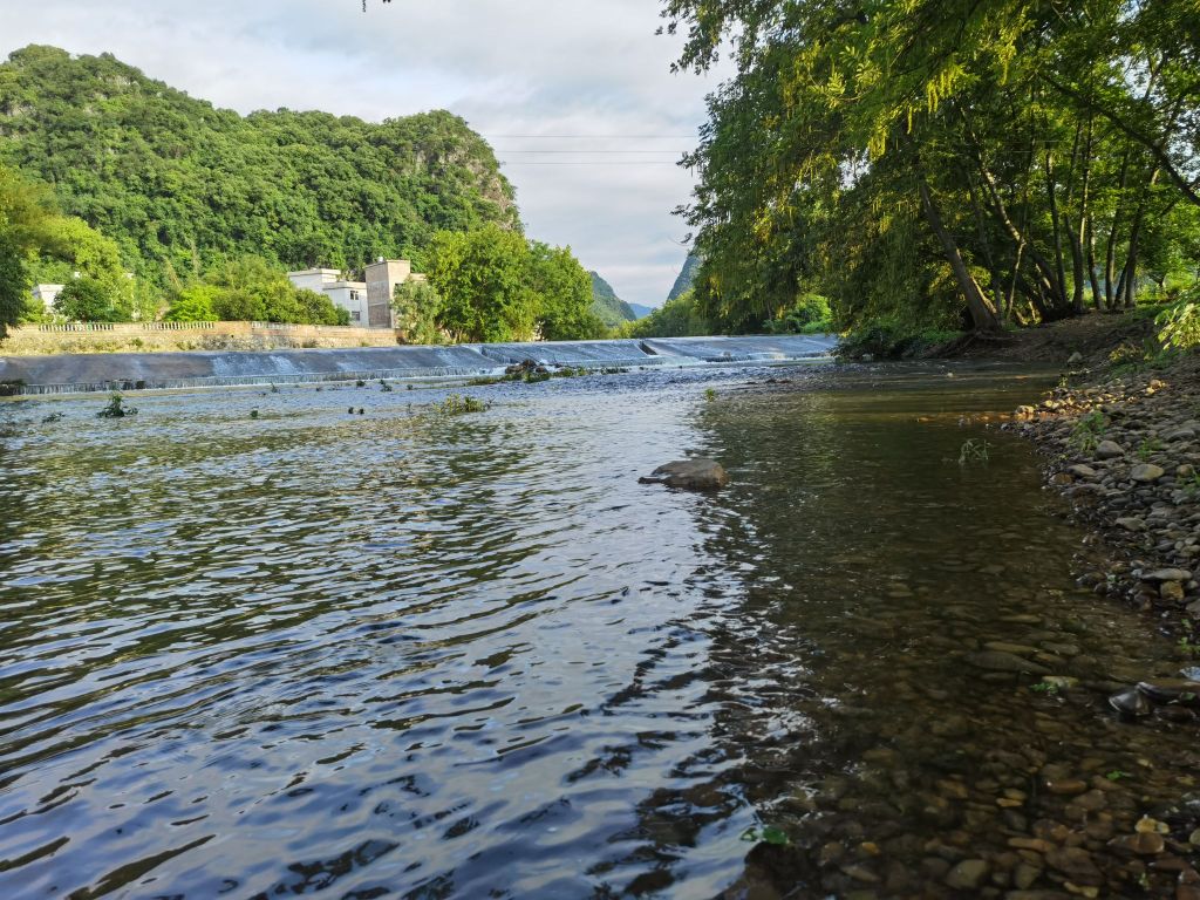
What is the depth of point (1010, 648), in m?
3.650
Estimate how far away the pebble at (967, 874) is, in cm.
214.8
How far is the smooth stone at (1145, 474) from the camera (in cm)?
597.3
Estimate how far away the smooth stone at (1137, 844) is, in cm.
222.1
